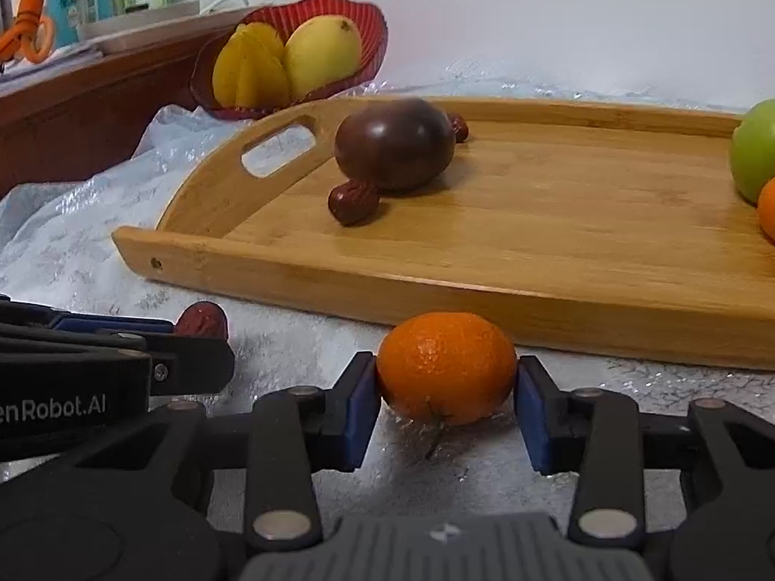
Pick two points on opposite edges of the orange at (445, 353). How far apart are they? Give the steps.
True size ≈ 2.7 cm
Edges: (444, 423), (447, 313)
Size in pixels = √((447 − 444)² + (423 − 313)²) = 110 px
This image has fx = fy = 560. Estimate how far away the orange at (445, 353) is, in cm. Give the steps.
Distance from the camera = focal length × true size ÷ size in pixels = 560 × 2.7 ÷ 110 = 13.7 cm
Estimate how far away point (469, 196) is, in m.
0.30
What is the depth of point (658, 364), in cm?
18.0
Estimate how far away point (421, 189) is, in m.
0.31
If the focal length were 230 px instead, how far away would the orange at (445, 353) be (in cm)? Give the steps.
Distance from the camera = focal length × true size ÷ size in pixels = 230 × 2.7 ÷ 110 = 5.6 cm
